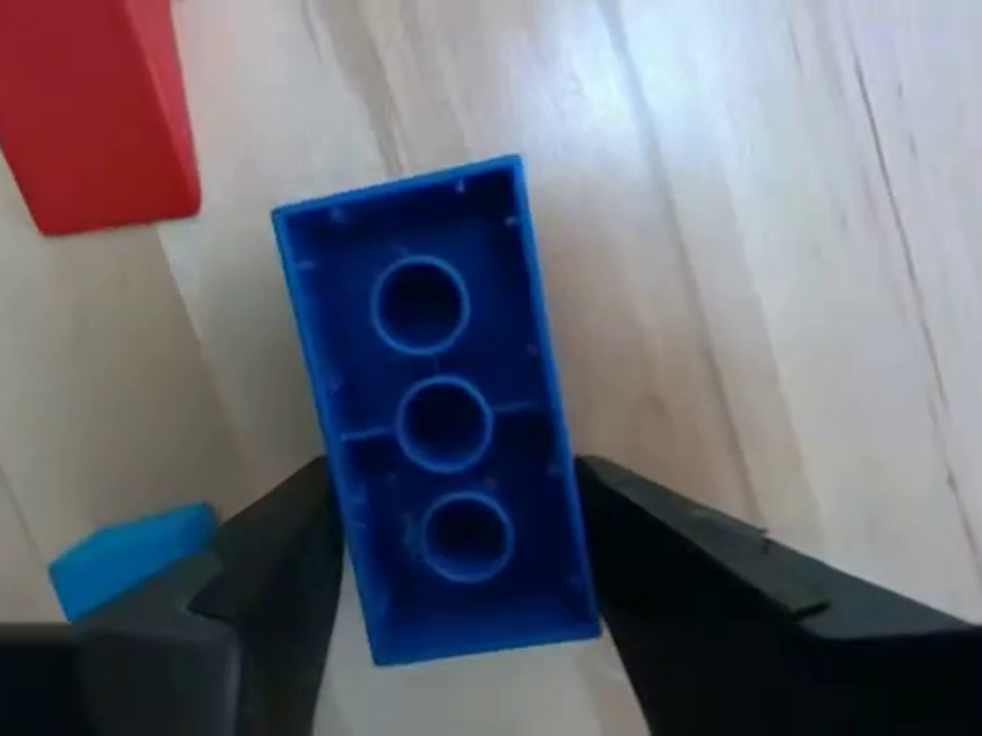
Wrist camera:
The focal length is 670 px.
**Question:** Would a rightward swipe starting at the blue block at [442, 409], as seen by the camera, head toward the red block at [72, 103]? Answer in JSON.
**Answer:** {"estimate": "no"}

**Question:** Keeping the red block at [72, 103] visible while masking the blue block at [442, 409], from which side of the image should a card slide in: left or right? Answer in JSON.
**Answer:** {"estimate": "right"}

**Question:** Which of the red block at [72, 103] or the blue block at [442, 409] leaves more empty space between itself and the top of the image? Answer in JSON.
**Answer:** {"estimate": "the blue block"}

